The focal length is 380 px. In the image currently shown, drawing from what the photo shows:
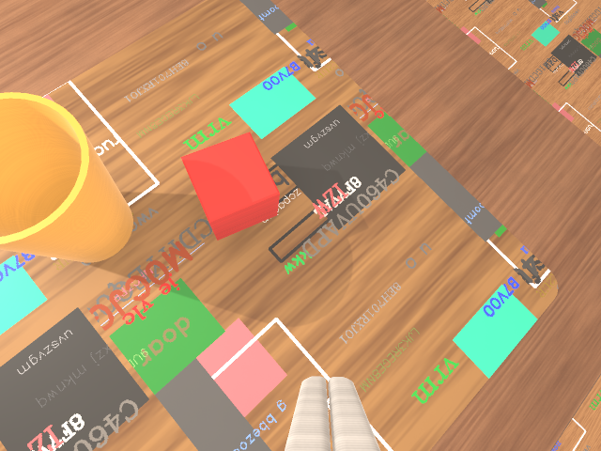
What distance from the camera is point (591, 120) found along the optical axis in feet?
4.057

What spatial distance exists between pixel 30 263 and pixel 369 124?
0.241 m

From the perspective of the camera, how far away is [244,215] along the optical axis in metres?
0.220

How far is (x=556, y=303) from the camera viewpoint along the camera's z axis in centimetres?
25.3

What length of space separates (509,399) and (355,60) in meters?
0.259

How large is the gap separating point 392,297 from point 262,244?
91 mm

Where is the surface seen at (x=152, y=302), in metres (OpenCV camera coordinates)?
(-0.090, 0.046, 0.228)

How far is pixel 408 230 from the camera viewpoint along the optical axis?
257 millimetres

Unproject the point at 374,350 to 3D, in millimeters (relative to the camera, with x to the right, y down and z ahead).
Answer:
(46, 78, 233)

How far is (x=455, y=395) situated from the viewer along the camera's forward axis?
230 millimetres

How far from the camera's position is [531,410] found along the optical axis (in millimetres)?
232

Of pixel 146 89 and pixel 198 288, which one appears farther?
pixel 146 89

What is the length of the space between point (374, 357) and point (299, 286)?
2.50 inches

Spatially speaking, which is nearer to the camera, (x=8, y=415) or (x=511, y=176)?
(x=8, y=415)

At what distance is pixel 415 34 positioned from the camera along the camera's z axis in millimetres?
306

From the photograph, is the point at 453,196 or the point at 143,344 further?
the point at 453,196

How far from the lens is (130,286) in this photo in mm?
229
